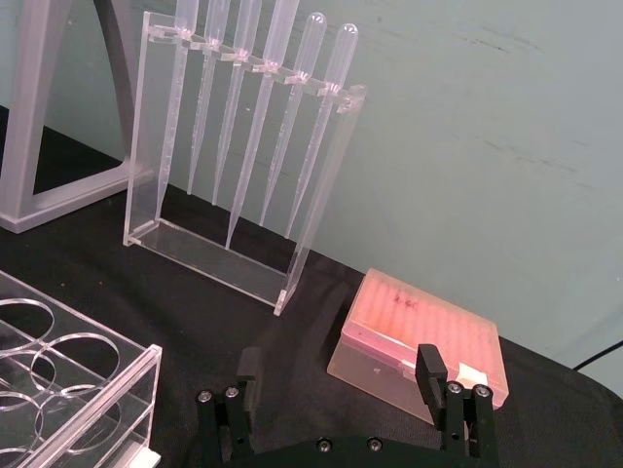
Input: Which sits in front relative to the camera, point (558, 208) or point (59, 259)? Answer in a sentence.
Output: It looks like point (59, 259) is nearer.
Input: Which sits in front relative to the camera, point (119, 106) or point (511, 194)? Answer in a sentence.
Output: It looks like point (119, 106) is nearer.
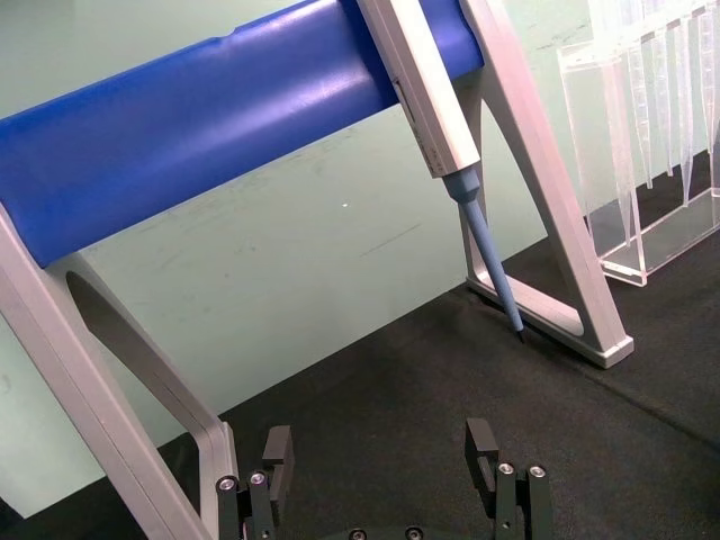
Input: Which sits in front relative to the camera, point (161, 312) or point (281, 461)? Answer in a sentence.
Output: It looks like point (281, 461) is nearer.
